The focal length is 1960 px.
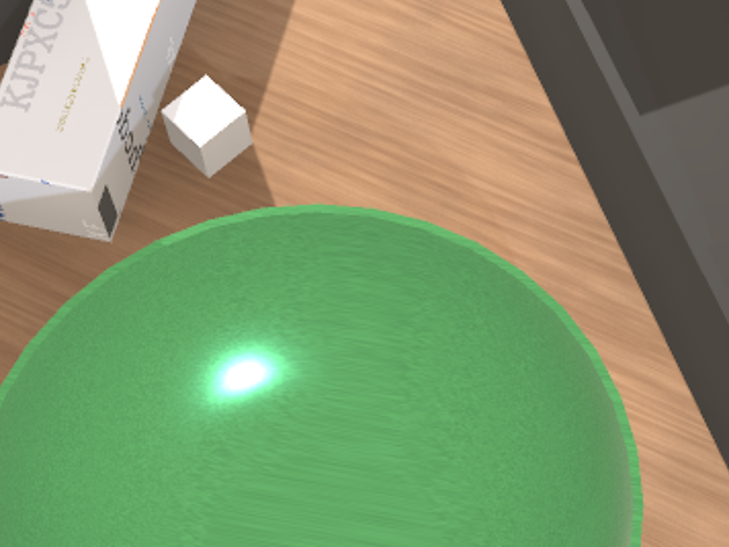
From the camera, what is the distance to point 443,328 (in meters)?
0.635

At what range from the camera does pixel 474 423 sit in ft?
2.088

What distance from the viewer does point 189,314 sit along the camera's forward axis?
2.092 ft

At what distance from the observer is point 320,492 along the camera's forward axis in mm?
642

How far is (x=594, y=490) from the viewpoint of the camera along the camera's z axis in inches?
23.54

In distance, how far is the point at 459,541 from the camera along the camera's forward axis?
0.629 meters

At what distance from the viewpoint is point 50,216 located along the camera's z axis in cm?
69.0
